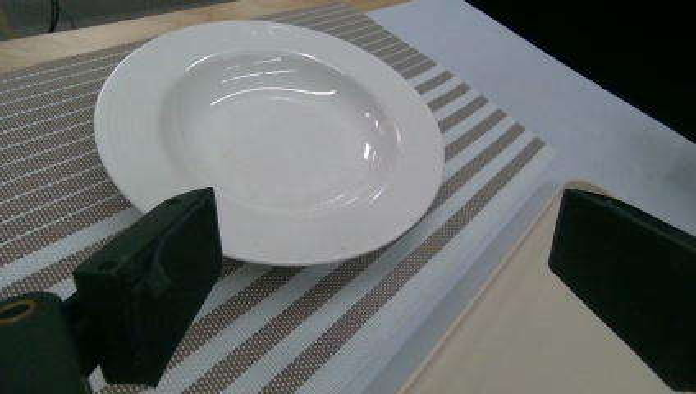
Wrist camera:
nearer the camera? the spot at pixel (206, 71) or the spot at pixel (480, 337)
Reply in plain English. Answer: the spot at pixel (480, 337)
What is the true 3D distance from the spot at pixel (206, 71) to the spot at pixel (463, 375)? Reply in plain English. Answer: Roughly 0.252m in a straight line.
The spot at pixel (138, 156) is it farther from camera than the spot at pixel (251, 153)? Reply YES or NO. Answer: NO
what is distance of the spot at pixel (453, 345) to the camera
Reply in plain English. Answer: Approximately 0.195m.
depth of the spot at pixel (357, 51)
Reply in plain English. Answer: That's 0.293m.
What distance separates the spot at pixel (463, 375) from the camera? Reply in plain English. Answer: Around 0.187m.
